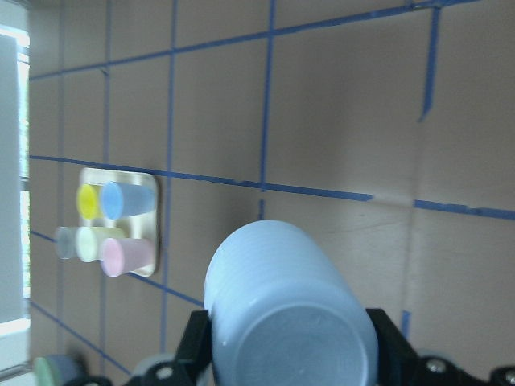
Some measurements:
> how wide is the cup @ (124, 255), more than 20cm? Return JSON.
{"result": false}
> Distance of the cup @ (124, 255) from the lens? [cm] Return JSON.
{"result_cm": 71.7}
